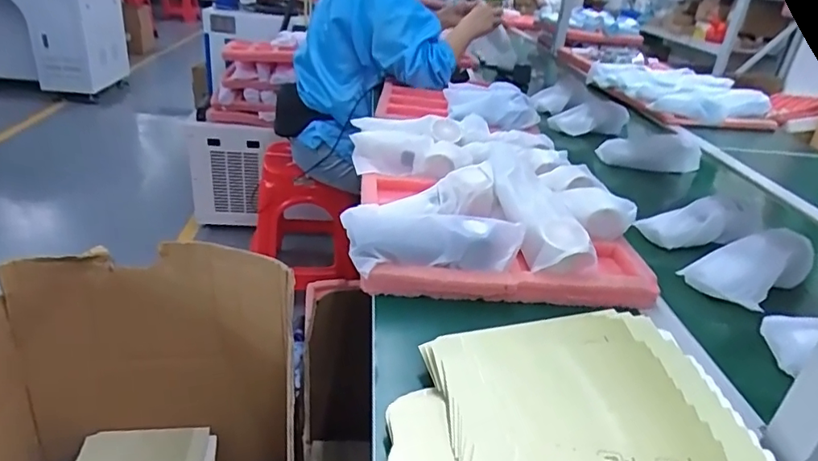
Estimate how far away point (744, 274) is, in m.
0.639
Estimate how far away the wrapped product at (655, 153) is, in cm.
105.0
